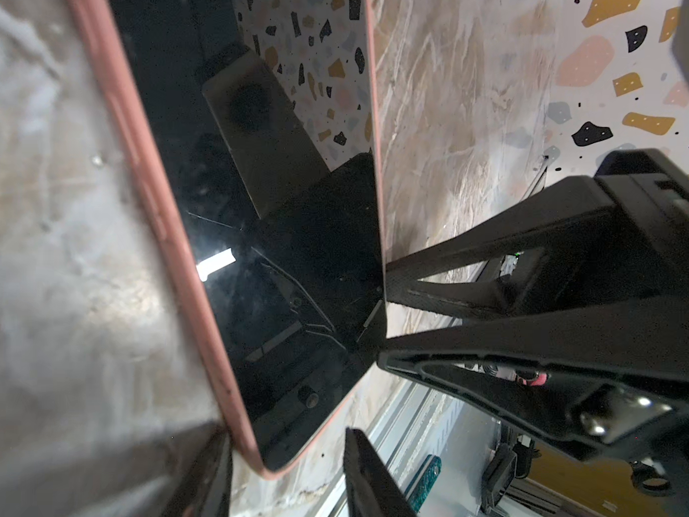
Is the spot at (262, 221) further back in the scene than the spot at (314, 302)?
A) Yes B) No
B
Tell me how far into the scene the spot at (136, 337) sits, measured from the camera.
A) 10.8 cm B) 6.5 cm
B
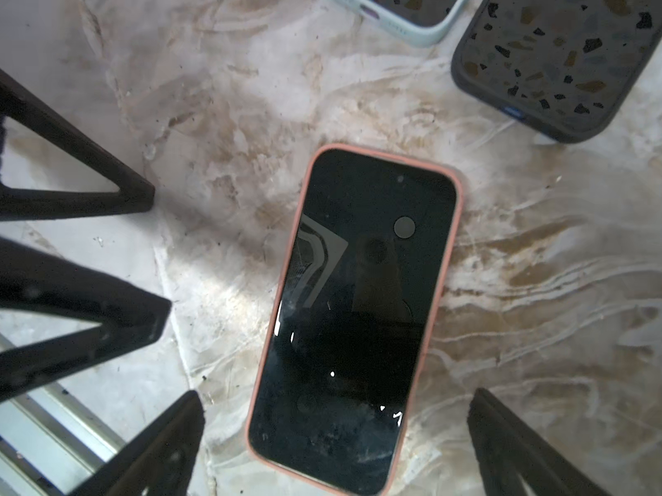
Is the spot at (578, 36) further back in the scene than the spot at (136, 426)?
A) Yes B) No
B
Tell me how far into the scene the spot at (544, 24) sits, measured from the camera.
A) 12.0 cm B) 107.7 cm C) 25.0 cm D) 51.9 cm
A
